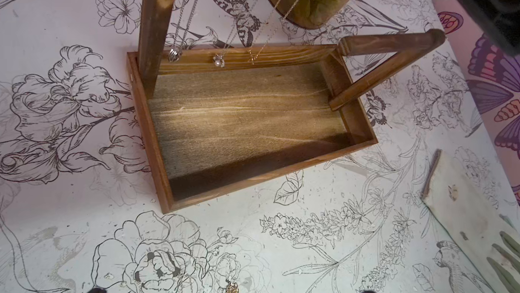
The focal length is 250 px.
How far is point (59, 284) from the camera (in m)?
0.209
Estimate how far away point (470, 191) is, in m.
0.468
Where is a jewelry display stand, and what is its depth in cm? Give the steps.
Location: (242, 123)
Opposite edges: (127, 58), (368, 145)
Size in pixels = sqrt((368 - 127)^2 + (145 - 58)^2) = 256 px
Real size: about 31.0 cm
Distance from the camera = focal length * real size / size in pixels = 250 * 31.0 / 256 = 30.3 cm
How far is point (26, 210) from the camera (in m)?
0.214
